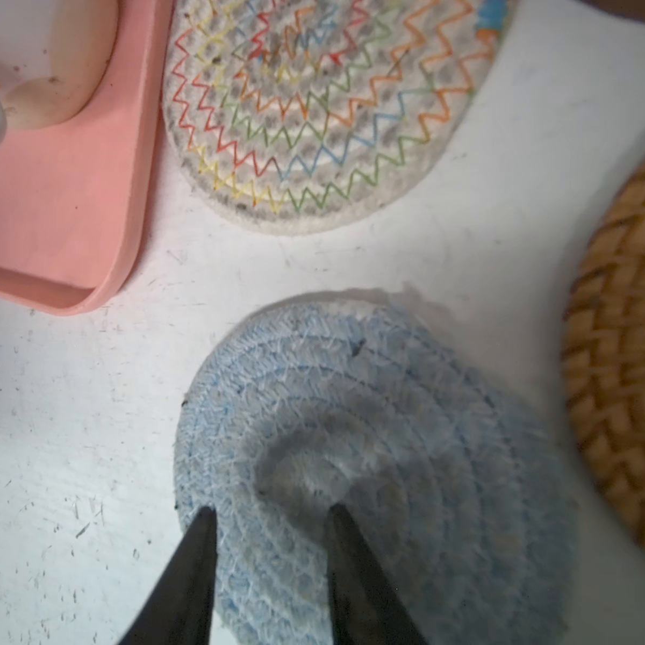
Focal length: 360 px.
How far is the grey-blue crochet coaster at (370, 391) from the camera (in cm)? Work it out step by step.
Actual size ≈ 11.0 cm
Opposite edges: (173, 468), (565, 468)
Size in the image = 565 - 173 = 392 px
Depth = focal length * actual size / size in the image = 360 * 11.0 / 392 = 10.1 cm
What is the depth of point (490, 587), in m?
0.082
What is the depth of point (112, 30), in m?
0.139
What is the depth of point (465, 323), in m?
0.089
